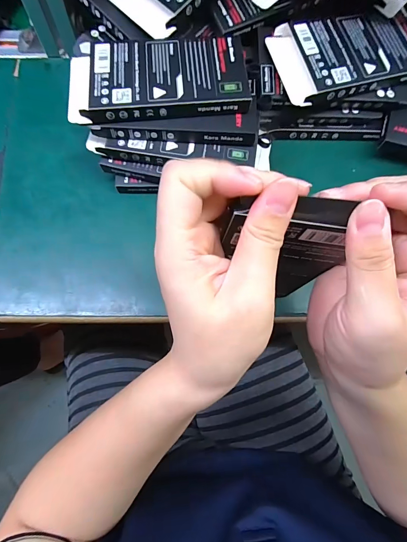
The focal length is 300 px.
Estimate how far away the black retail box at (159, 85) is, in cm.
25.8
